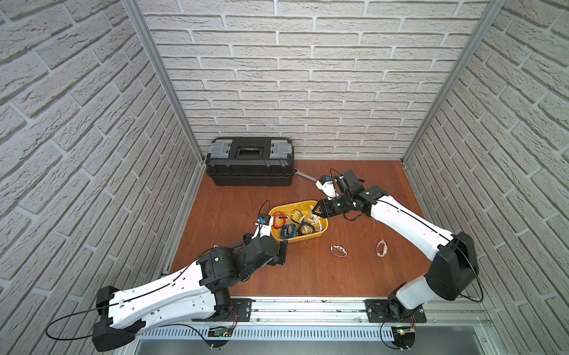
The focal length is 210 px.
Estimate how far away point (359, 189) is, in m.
0.652
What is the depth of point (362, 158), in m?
1.274
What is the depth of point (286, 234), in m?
0.924
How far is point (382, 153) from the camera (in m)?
1.246
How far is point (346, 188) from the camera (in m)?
0.647
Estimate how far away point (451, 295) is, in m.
0.444
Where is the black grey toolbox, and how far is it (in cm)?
(254, 161), 97.8 cm
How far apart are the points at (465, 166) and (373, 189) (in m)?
0.497
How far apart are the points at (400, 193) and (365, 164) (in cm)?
24.3
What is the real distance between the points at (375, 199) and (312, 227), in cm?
37.8
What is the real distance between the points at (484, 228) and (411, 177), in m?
0.505
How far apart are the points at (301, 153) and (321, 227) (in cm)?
49.9
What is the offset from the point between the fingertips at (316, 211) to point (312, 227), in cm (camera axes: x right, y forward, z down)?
-1.0, 7.3, 8.0
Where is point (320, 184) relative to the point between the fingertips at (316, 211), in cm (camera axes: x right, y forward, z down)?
0.6, -5.1, -10.4
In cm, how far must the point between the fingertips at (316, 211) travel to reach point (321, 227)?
12.4
